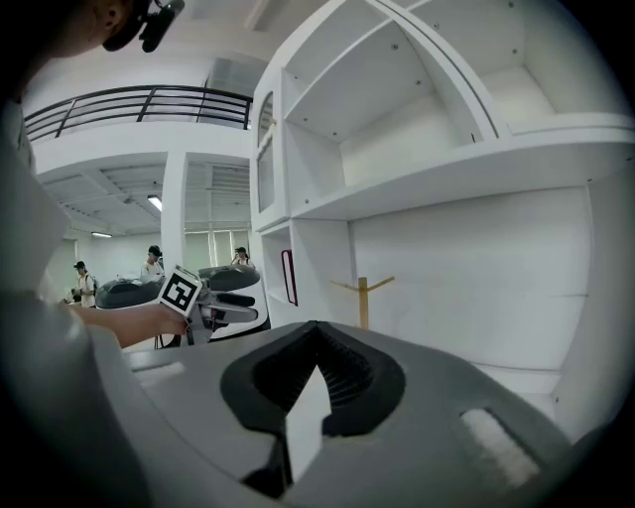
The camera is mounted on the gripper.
1. How far does the spot at pixel (237,242) sit from the book located at (288,278), in cm? Digits only.
530.9
2. What's the depth of the book located at (288,278) in this frame, in cm? Digits only.
42.4
3. The spot at pixel (454,298) nearer to the lens than the spot at pixel (263,281)?
Yes.
